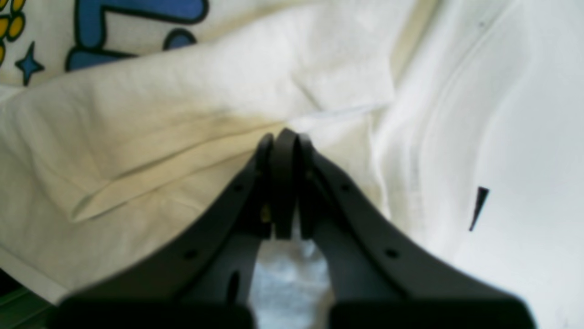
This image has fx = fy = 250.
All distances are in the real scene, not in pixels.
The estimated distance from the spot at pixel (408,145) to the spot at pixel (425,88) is 3.4 cm.
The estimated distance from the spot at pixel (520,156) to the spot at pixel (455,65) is 6.7 cm.
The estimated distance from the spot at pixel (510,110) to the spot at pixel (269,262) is 16.7 cm.
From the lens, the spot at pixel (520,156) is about 14.7 cm away.
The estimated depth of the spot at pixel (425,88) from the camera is 14.4 cm.
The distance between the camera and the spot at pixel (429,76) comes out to 14.3 cm.
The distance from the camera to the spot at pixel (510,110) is 14.5 cm.
